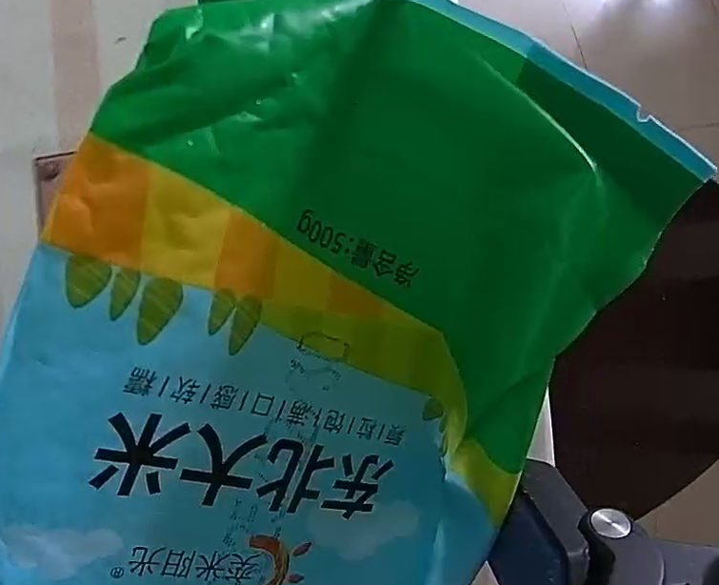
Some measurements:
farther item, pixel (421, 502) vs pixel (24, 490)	pixel (421, 502)
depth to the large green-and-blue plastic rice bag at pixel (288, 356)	7.5 cm
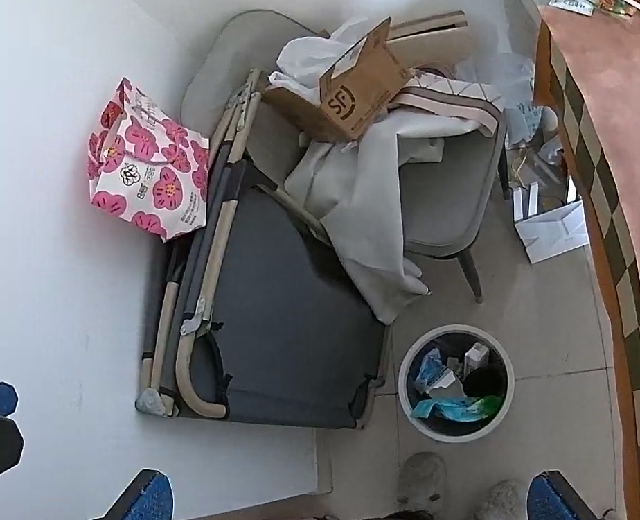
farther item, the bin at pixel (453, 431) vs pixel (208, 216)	the bin at pixel (453, 431)
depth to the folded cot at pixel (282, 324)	80.6 cm
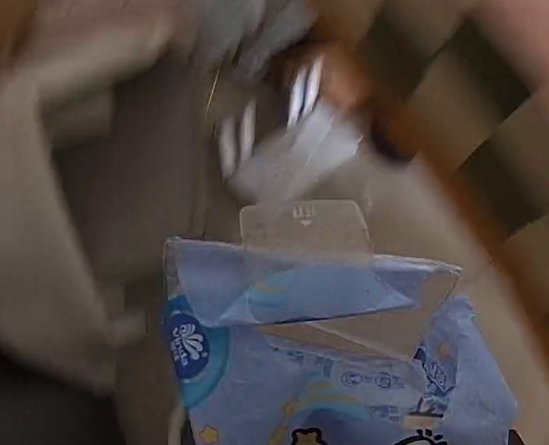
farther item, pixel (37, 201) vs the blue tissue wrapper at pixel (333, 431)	pixel (37, 201)
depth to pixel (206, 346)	9.9 cm
